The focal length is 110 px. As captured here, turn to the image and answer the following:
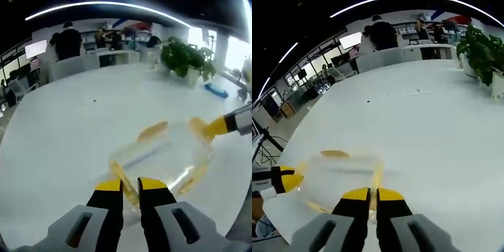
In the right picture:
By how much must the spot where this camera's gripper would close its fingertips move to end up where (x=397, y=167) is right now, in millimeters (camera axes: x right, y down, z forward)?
(36, 18, 88)

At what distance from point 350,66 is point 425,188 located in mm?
4087

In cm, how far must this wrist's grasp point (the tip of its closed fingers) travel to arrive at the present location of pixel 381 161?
11.1

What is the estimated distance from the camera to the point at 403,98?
0.39 meters

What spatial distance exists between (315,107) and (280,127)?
14.556 feet

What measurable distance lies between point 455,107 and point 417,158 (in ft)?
0.69

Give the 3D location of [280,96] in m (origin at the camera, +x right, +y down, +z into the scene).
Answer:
(-4.838, -1.608, 3.771)

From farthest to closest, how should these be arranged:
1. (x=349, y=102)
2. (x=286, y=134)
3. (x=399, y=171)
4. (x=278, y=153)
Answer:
(x=286, y=134) > (x=278, y=153) > (x=349, y=102) > (x=399, y=171)

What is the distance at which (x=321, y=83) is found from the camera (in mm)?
4235

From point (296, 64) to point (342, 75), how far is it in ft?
14.61

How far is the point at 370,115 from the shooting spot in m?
0.38

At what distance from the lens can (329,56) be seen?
13.876ft

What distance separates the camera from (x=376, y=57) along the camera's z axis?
33.59 inches

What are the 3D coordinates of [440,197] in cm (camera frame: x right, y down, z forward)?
(11.1, 11.8, 13.8)

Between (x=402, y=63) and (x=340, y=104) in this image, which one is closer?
(x=340, y=104)

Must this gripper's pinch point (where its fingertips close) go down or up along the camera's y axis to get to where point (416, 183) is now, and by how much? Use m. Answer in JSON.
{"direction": "down", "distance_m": 0.037}

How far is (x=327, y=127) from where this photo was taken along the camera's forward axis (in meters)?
0.42

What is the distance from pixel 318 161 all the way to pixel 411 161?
10.55 inches

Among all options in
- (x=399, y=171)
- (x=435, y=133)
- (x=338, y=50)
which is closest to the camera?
(x=399, y=171)

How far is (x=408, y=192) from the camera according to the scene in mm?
166

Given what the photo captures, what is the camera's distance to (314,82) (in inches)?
166.00

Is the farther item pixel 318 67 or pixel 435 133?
pixel 318 67

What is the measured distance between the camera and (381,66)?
0.89 m

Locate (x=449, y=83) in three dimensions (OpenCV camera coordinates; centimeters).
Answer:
(31.6, -19.1, 38.7)

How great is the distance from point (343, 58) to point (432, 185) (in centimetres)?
505.7

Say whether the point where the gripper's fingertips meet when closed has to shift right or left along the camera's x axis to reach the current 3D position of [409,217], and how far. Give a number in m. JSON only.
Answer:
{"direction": "right", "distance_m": 0.018}

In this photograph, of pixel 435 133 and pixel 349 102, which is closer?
pixel 435 133
